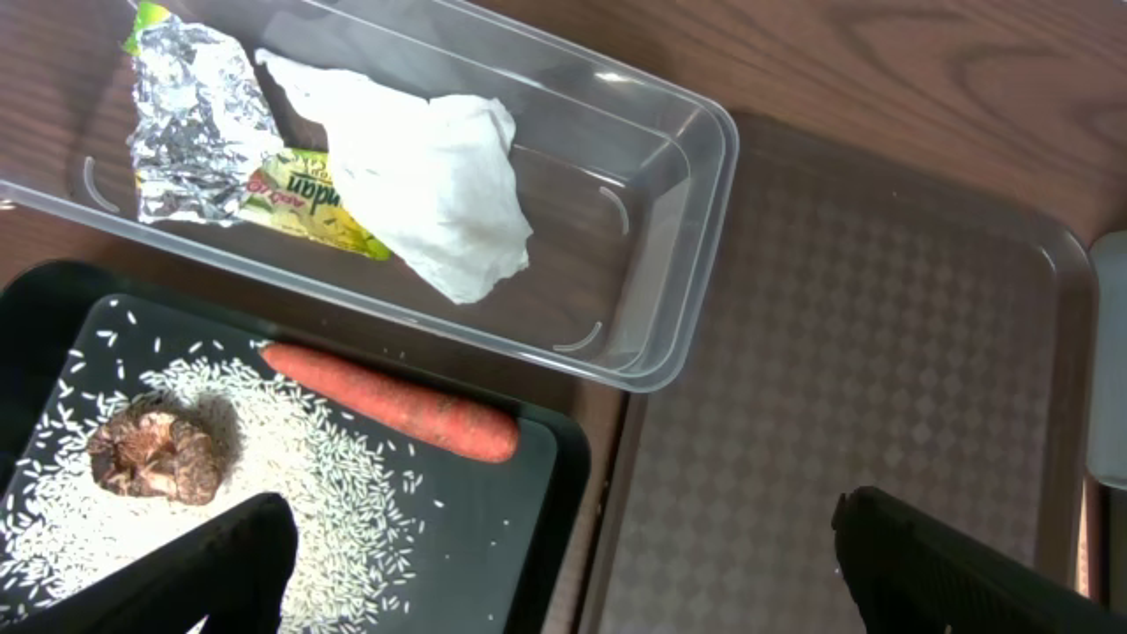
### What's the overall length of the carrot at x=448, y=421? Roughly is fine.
13 centimeters

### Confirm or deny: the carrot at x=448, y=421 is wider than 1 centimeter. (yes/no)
yes

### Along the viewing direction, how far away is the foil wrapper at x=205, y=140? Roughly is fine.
28 centimeters

